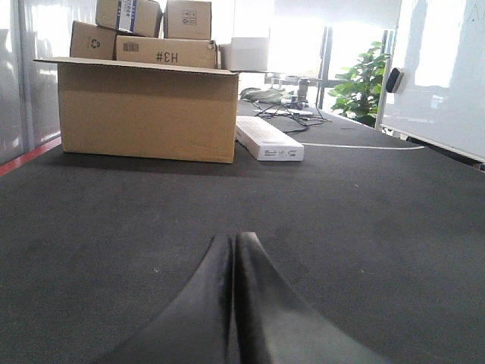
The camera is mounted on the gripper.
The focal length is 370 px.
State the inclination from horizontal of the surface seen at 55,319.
0°
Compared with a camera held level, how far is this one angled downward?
18°
